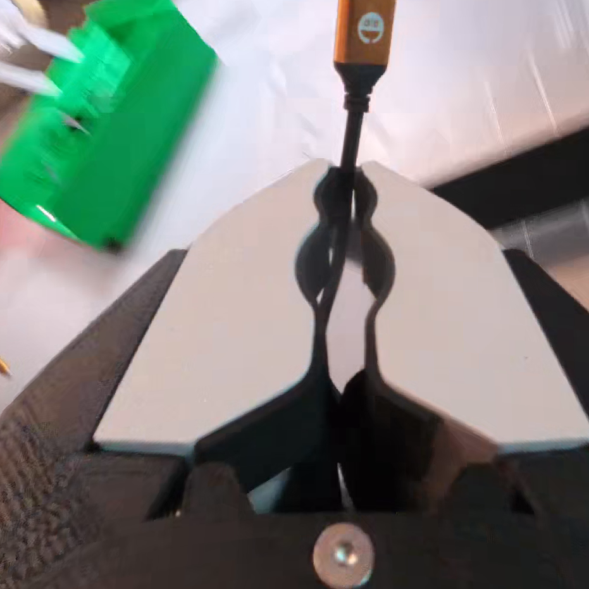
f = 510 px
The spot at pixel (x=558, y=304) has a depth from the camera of 3.2 inches.
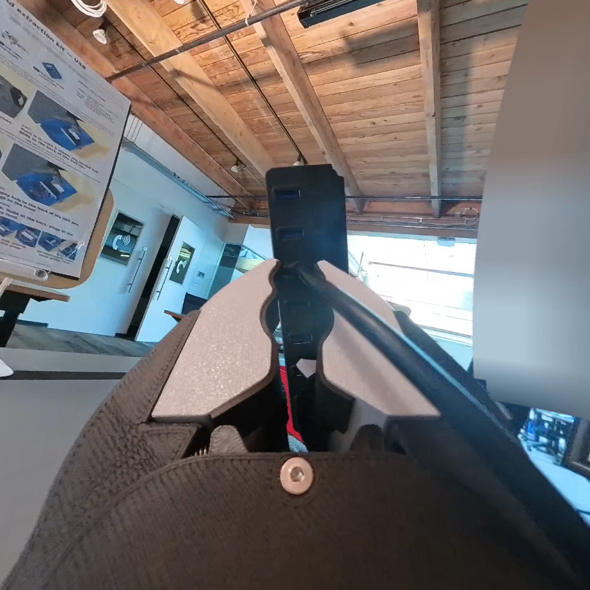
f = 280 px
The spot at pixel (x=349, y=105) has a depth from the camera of 118.2 inches.
